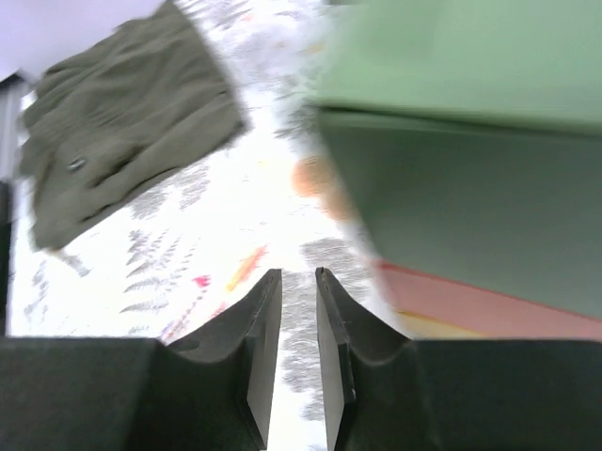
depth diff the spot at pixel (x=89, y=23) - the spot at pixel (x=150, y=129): 17.1 cm
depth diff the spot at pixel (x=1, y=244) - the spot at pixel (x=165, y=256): 7.5 cm
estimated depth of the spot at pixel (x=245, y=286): 29.6 cm
